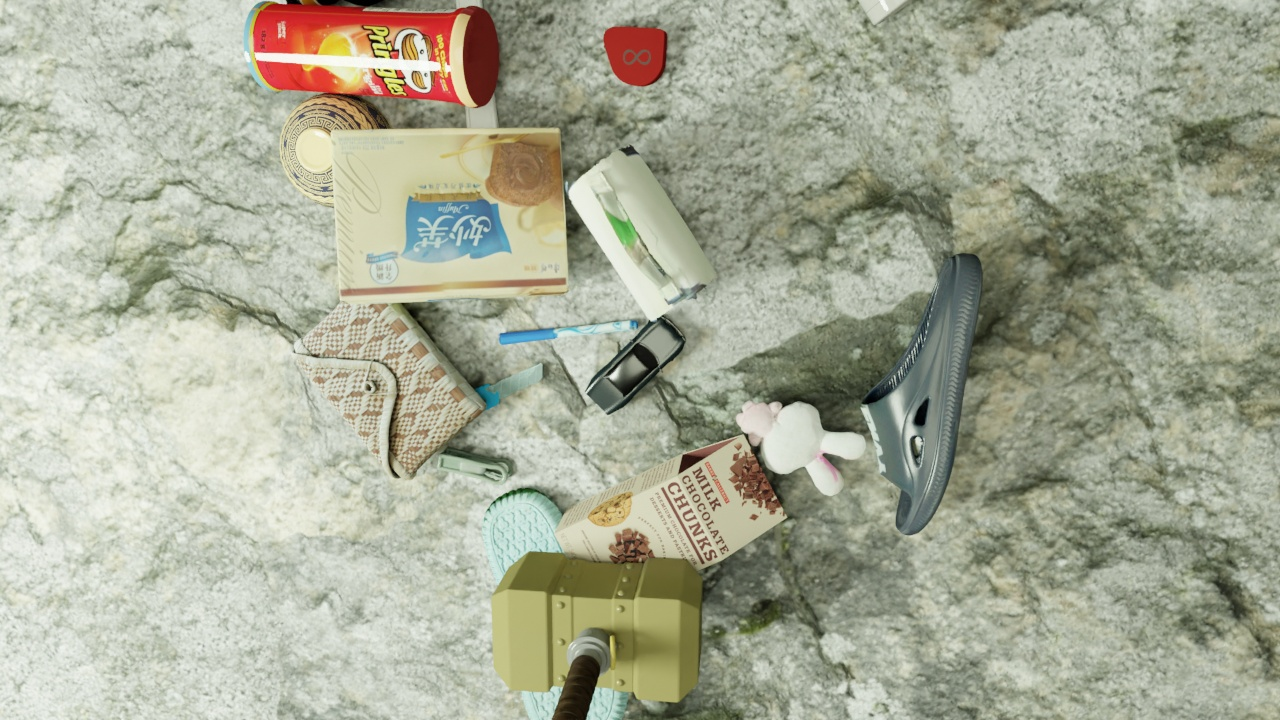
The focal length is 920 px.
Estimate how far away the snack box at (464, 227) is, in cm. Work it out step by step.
Edge pixels: (335, 215), (566, 215)
True span ≈ 21.3 cm
Apparent span = 566 − 335 = 231 px
Depth = focal length × true span / apparent span = 920 × 21.3 / 231 = 84.8 cm
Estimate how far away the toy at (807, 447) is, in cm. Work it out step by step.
Edge pixels: (735, 417), (843, 482)
True span ≈ 12.3 cm
Apparent span = √((843 − 735)² + (482 − 417)²) = 126 px
Depth = focal length × true span / apparent span = 920 × 12.3 / 126 = 89.8 cm
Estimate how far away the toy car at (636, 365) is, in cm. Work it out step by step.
Edge pixels: (596, 404), (676, 326)
True span ≈ 11.0 cm
Apparent span = √((676 − 596)² + (404 − 326)²) = 112 px
Depth = focal length × true span / apparent span = 920 × 11.0 / 112 = 90.4 cm
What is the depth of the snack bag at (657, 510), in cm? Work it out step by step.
Edge pixels: (565, 554), (760, 463)
True span ≈ 21.4 cm
Apparent span = √((760 − 565)² + (554 − 463)²) = 215 px
Depth = focal length × true span / apparent span = 920 × 21.4 / 215 = 91.6 cm
